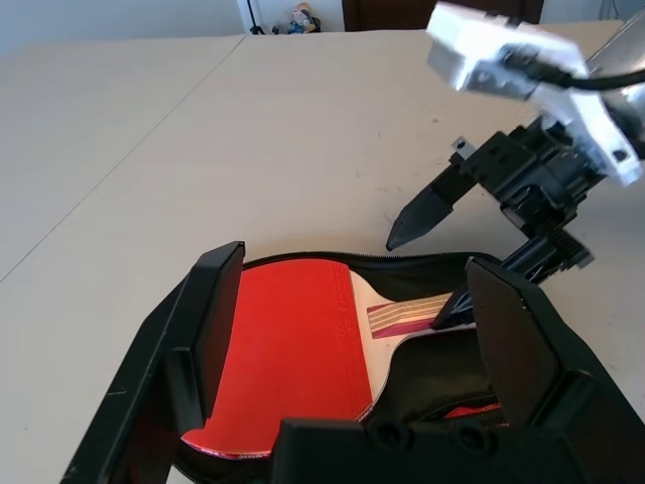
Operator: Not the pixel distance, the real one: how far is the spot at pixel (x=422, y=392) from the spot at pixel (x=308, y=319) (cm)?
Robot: 9.2 cm
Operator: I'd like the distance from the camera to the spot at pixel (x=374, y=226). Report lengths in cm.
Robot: 35.3 cm
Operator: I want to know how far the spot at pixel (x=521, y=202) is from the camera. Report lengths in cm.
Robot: 21.6 cm
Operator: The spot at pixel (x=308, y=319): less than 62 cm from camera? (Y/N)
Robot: Y
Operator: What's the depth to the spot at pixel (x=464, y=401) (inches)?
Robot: 9.5 in
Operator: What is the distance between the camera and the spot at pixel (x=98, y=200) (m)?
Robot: 0.452 m
